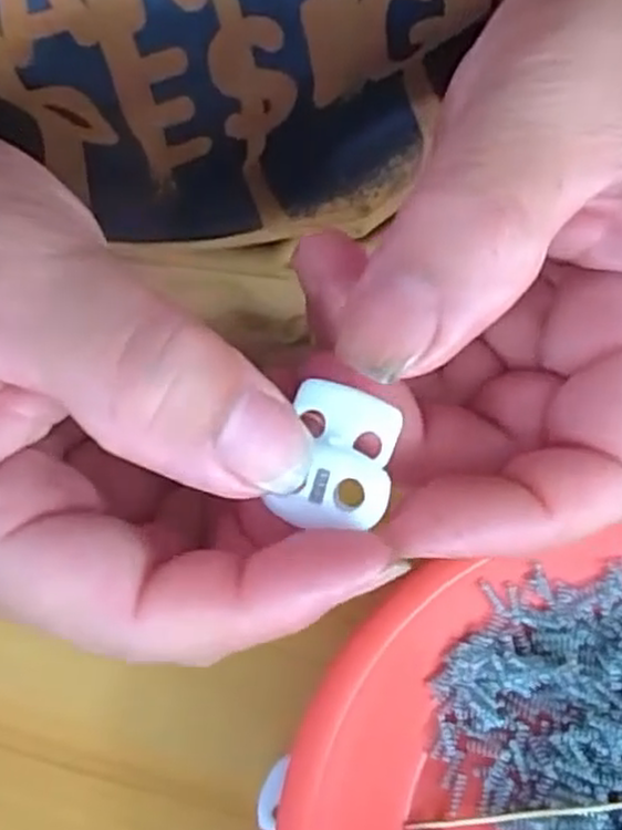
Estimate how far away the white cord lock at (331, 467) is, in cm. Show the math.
Endpoints: (347, 384), (304, 529)
True span: about 2.5 cm
Apparent span = sqrt((347 - 304)^2 + (529 - 384)^2) = 151 px
Focal length: about 800 px
Depth = focal length * true span / apparent span = 800 * 2.5 / 151 = 13.2 cm
